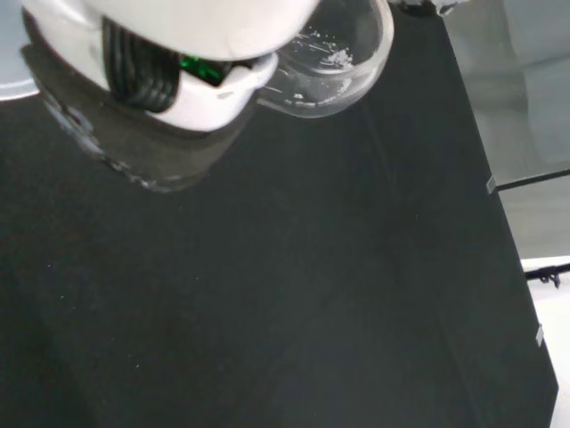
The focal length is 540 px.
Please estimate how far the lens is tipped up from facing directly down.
51°
